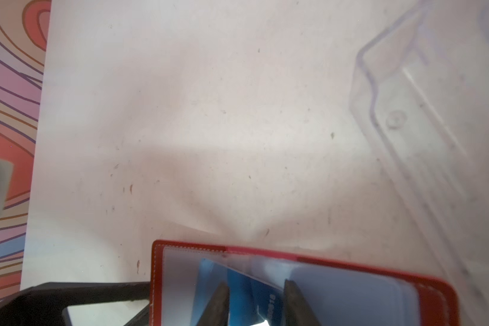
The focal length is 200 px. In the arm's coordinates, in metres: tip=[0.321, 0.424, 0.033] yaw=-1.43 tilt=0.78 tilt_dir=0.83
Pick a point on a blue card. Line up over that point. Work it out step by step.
Blue card: at (258, 309)
Going straight down, the gripper lands at: (263, 284)
Error right in the picture ≈ -0.003 m
Error up in the picture ≈ -0.012 m
Picture right, in the arm's axes = (cos(yaw), sin(yaw)) = (cos(-1.43), sin(-1.43)) = (0.140, -0.990)
Picture up, in the arm's axes = (-sin(yaw), cos(yaw)) = (0.990, 0.140)
Move = error right × picture right + error up × picture up = -0.003 × (0.140, -0.990) + (-0.012) × (0.990, 0.140) = (-0.012, 0.001) m
New position = tip + move = (0.321, 0.424) + (-0.012, 0.001) = (0.309, 0.425) m
Length of the move = √((-0.012)² + 0.001²) = 0.012 m
Already lined up (within 0.02 m)? 0.012 < 0.02, so yes
